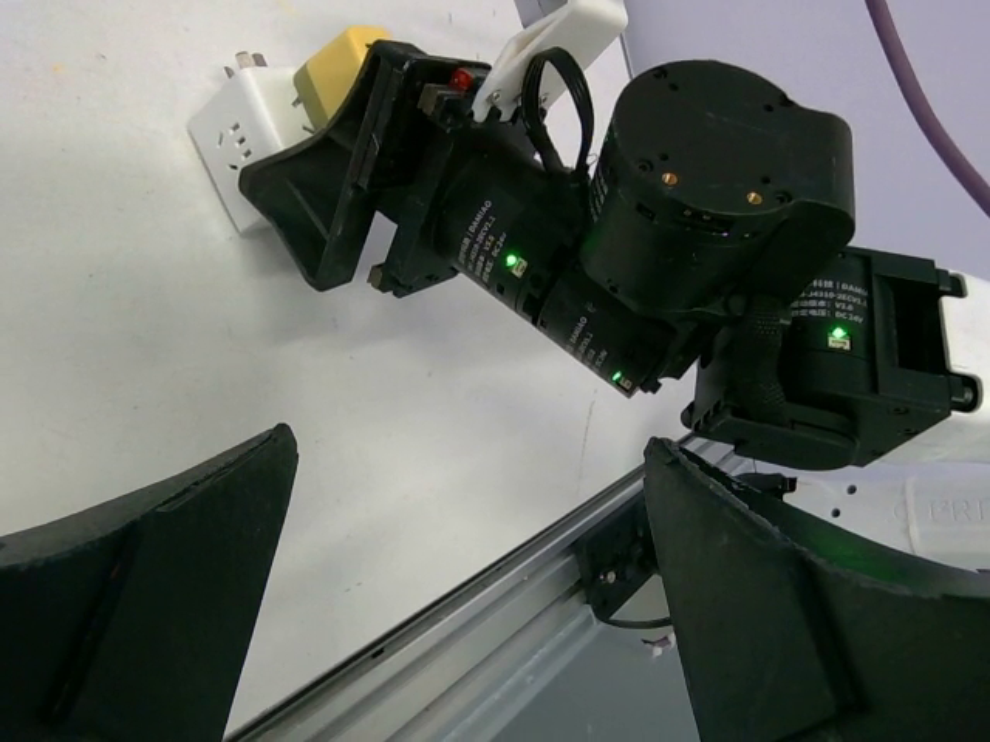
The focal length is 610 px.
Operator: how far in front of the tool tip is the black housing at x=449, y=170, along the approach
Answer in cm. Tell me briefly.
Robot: 12.3 centimetres forward.
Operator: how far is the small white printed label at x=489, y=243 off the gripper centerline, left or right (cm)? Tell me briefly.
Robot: For the small white printed label at x=489, y=243: 0.3 centimetres to the right.
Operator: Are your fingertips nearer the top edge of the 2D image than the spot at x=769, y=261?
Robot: No.
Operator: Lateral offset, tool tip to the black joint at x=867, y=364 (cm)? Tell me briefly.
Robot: About 13.2 centimetres to the right.
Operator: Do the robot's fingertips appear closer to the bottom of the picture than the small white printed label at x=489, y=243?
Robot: Yes.
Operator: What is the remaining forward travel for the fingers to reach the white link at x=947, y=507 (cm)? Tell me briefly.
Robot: The white link at x=947, y=507: 8.6 centimetres.
